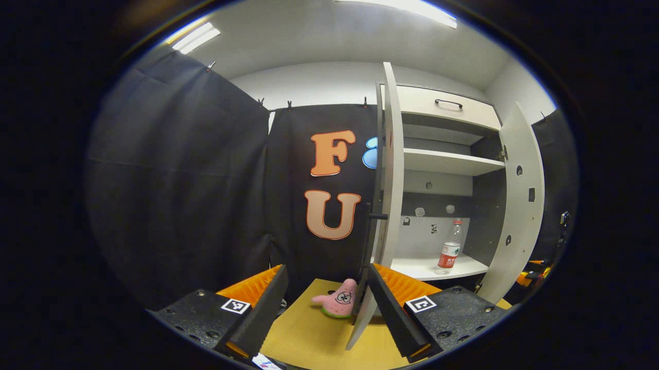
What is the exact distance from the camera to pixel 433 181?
641 millimetres

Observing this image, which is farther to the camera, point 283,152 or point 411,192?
point 283,152

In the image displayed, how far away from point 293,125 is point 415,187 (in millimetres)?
838

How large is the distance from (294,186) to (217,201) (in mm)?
443

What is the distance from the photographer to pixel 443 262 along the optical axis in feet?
1.269

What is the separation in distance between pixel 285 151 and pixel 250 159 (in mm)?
234

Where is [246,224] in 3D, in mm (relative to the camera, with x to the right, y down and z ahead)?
(-404, 213, 720)

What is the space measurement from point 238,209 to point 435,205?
91.5 cm

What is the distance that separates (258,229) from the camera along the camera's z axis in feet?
2.553

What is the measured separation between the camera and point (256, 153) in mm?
846

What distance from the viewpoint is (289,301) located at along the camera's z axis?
83.6 cm

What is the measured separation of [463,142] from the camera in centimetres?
55.8

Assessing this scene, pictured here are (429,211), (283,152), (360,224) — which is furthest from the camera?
(283,152)

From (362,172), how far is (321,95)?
0.878 metres

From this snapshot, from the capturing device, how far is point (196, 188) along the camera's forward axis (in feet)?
1.614

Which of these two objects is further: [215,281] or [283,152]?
[283,152]

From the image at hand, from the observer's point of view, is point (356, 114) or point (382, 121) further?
point (356, 114)

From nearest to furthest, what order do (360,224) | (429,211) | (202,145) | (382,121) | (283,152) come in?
(382,121) → (202,145) → (429,211) → (360,224) → (283,152)

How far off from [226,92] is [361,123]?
0.816 metres

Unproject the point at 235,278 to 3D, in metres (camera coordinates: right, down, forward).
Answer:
(-0.453, 0.508, 0.589)

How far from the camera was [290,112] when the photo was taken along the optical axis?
40.32 inches

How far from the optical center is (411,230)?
64.1 centimetres

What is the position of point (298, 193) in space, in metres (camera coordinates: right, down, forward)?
(-0.165, 0.042, 0.908)
